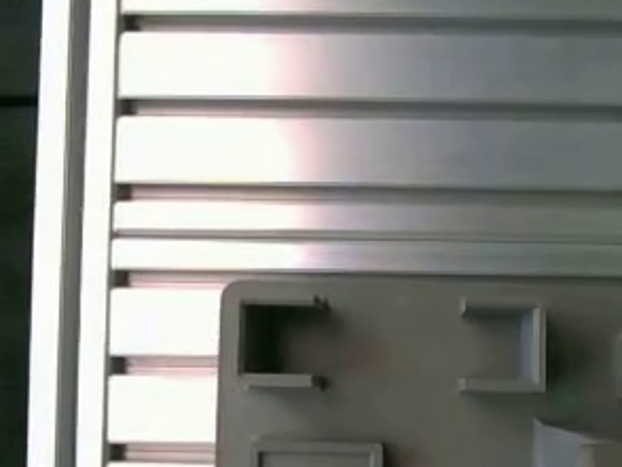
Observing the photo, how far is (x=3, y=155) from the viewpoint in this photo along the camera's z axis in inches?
52.80

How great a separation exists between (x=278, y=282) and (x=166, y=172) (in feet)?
0.247

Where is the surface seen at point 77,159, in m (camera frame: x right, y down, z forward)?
(-0.108, -0.033, 0.414)

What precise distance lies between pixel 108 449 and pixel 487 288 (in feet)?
0.616

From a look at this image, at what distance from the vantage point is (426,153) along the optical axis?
0.390 meters

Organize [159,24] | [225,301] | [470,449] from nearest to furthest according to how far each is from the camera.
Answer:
1. [470,449]
2. [225,301]
3. [159,24]

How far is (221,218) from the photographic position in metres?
0.397

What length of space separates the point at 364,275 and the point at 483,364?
2.65 inches

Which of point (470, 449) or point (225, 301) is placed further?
point (225, 301)

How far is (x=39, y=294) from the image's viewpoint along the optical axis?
40.1 cm

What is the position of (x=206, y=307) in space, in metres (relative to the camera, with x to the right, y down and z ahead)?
(-0.047, 0.034, 0.391)

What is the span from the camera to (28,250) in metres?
1.310

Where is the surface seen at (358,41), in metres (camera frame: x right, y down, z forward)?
(0.023, -0.088, 0.403)

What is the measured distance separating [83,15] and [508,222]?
222 mm

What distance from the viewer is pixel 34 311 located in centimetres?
40.1

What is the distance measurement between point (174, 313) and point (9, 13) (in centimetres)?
112.3

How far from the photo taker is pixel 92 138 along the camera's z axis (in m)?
0.411

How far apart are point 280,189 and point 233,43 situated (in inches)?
2.82

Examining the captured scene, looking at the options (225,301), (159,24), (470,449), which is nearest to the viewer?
(470,449)

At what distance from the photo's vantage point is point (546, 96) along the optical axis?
1.270 feet

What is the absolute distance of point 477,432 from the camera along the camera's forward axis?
35.9cm

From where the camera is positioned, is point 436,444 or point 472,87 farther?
point 472,87
